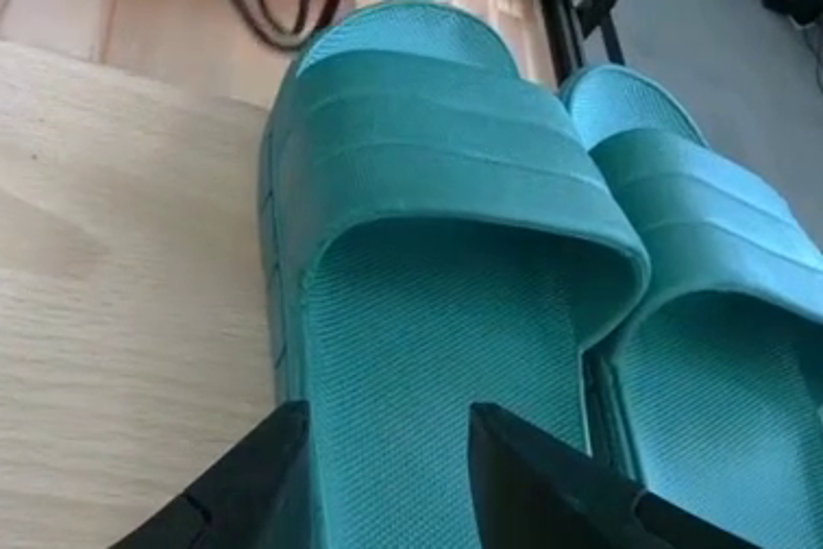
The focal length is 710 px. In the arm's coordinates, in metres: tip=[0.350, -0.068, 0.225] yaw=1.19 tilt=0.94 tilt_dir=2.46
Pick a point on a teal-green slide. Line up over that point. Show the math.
Teal-green slide: pixel (458, 262)
Where the gripper would land: (253, 541)
Error right in the image ≈ 0.051 m
Error up in the image ≈ 0.082 m
Image right, in the arm's axes = (cos(yaw), sin(yaw)) = (cos(1.19), sin(1.19)) = (0.372, 0.928)
Image up, in the arm's axes = (-sin(yaw), cos(yaw)) = (-0.928, 0.372)
Move = error right × image right + error up × image up = 0.051 × (0.372, 0.928) + 0.082 × (-0.928, 0.372) = (-0.057, 0.078) m
New position = tip + move = (0.350, -0.068) + (-0.057, 0.078) = (0.293, 0.010) m
Length of the move = √((-0.057)² + 0.078²) = 0.097 m
Lined up before the move (within 0.02 m)? 0.097 ≥ 0.02, so no
